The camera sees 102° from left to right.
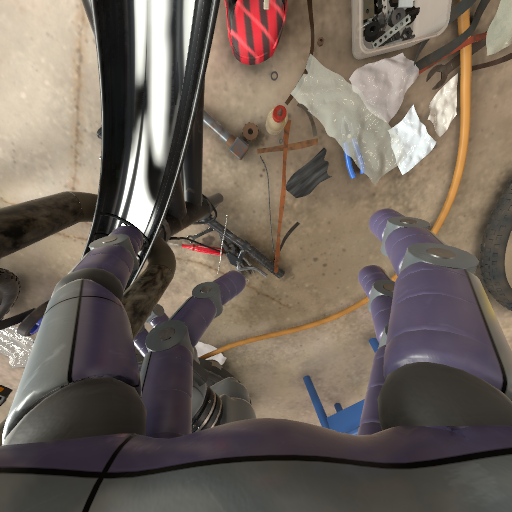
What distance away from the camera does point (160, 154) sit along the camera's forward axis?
149 mm

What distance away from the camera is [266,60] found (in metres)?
0.410

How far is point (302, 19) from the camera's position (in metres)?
0.387

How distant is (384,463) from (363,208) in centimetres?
58.2

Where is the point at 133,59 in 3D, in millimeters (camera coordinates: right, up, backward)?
(-66, 106, -111)

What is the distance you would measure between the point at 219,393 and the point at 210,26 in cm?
43.2

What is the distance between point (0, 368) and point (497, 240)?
1.600 meters

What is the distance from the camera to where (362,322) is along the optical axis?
668mm

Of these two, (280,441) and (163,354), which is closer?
(280,441)

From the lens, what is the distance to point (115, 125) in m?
0.137

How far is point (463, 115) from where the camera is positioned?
440mm

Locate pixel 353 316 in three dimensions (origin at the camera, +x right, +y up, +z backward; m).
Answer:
(0.314, -0.195, -0.658)

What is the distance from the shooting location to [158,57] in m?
0.108

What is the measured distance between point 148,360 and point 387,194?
0.600 meters

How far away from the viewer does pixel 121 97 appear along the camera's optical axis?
12.5cm

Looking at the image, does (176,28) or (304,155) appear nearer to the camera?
(176,28)

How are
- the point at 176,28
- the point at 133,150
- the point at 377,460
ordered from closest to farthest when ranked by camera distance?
the point at 377,460, the point at 176,28, the point at 133,150

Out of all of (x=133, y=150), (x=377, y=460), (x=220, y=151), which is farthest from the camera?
(x=220, y=151)

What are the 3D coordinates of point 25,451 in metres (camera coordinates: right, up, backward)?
(-0.032, -0.027, -0.029)

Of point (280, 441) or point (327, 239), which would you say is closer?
point (280, 441)

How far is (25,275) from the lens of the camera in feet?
1.926

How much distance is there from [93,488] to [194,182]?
13.39 inches

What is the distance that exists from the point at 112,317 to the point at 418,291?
0.092 metres
